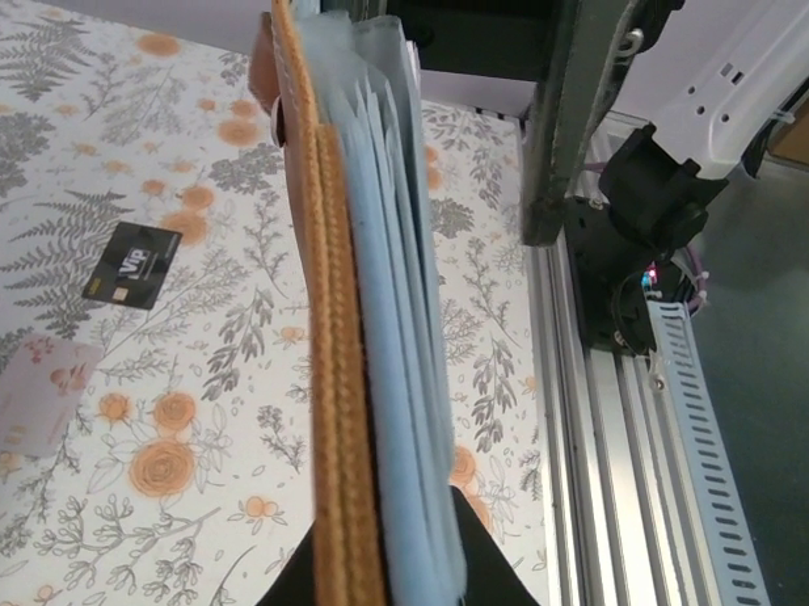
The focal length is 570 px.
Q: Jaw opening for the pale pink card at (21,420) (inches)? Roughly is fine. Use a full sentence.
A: The real-world width of the pale pink card at (21,420) is close to 2 inches.
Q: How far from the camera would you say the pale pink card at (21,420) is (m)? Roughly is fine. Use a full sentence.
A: Along the camera's viewing axis, the pale pink card at (21,420) is 0.36 metres out.
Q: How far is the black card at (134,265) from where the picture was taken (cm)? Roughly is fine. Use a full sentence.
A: In camera coordinates, the black card at (134,265) has a depth of 45 centimetres.
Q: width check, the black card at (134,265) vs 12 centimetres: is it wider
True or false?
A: false
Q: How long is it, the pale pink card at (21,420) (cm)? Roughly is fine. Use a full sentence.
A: Physically, the pale pink card at (21,420) is about 8 centimetres in length.
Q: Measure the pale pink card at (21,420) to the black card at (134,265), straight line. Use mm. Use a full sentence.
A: Measured point to point, the pale pink card at (21,420) and the black card at (134,265) are 145 millimetres apart.
